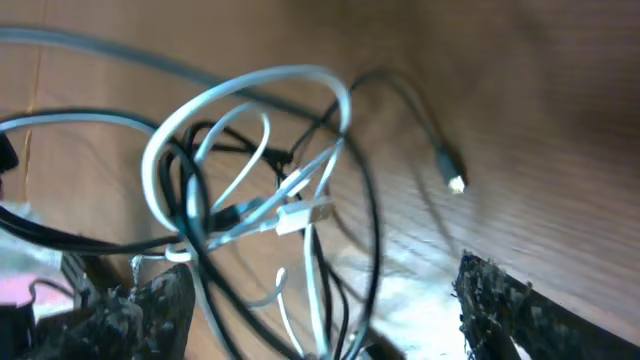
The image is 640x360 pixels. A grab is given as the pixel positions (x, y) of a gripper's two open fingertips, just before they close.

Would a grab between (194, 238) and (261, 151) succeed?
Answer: Yes

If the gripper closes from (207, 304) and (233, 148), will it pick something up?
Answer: Yes

